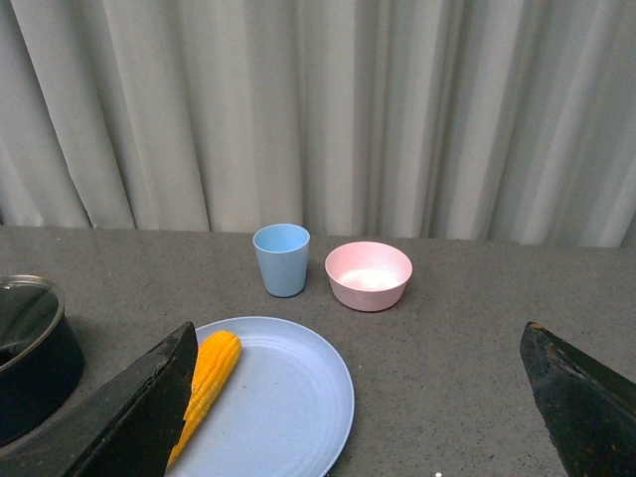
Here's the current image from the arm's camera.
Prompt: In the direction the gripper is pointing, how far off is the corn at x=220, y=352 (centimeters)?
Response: 22.6 cm

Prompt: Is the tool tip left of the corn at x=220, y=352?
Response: no

